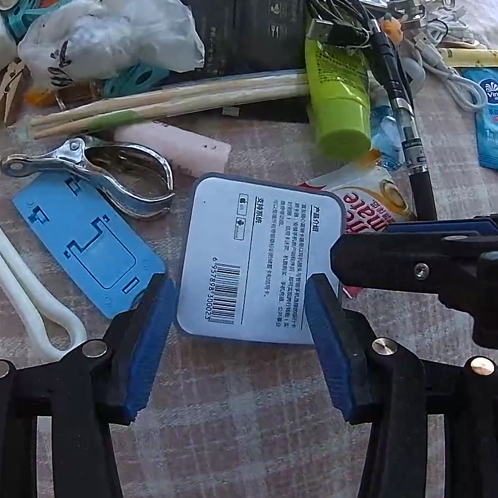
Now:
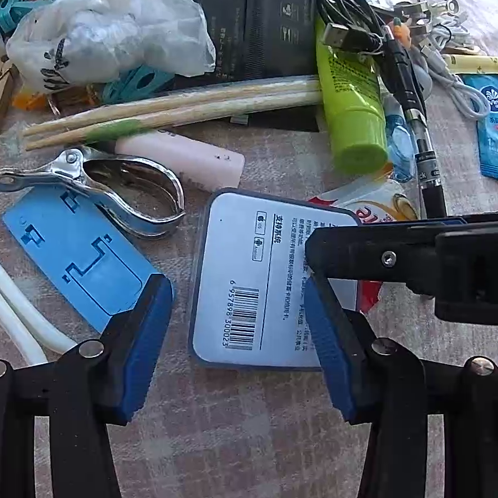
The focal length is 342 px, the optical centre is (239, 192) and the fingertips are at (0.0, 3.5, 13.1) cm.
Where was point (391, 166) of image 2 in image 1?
[379, 153]
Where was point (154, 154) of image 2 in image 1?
[148, 142]
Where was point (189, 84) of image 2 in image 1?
[181, 79]
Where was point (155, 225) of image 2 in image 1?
[147, 204]
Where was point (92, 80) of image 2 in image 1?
[92, 76]
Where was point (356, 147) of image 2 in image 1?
[337, 132]
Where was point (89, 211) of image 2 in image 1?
[89, 194]
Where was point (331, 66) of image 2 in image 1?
[317, 59]
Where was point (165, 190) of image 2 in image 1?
[158, 175]
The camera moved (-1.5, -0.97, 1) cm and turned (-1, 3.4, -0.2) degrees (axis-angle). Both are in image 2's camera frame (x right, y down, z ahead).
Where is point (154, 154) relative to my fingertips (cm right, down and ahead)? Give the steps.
Same point in image 1: (148, 142)
Lens distortion: small
With the camera's turn undone = (148, 142) rotated by (1, -3.4, 0.2) degrees = (126, 135)
Disparity in x = 126 - 154 = -28 px
Pixels from centre = 126 - 239 = -113 px
Depth = (focal length * move right - pixels from centre * move ahead) / disparity = (342 * (-1.5) - (-113) * 1) / (-28) = (-513 - (-113)) / (-28) = -400 / (-28) = 14.3 cm
Right of the camera = (x - centre x) * depth / focal length = (154 - 239) * 14.3 / 342 = -3.6 cm
Down from the camera = (y - centre y) * depth / focal length = (154 - 192) * 14.3 / 342 = -1.6 cm
Offset = (right, down, depth) - fingertips = (-3.6, -1.6, 14.3) - (0.0, 3.5, 13.1) = (-3.6, -5.1, 1.2) cm
Between the fingers? no
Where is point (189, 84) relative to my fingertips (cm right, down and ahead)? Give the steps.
Same point in image 1: (181, 79)
Lens distortion: small
With the camera's turn undone = (181, 79) rotated by (1, -3.4, 0.2) degrees = (160, 71)
Disparity in x = 160 - 189 = -29 px
Pixels from centre = 160 - 239 = -79 px
Depth = (focal length * move right - pixels from centre * move ahead) / disparity = (342 * (-1.5) - (-79) * 1) / (-29) = (-513 - (-79)) / (-29) = -434 / (-29) = 15.0 cm
Right of the camera ~ -2.3 cm
Down from the camera ~ -4.9 cm
Offset = (right, down, depth) - fingertips = (-2.3, -4.9, 15.0) - (0.0, 3.5, 13.1) = (-2.3, -8.4, 1.9) cm
Between the fingers? no
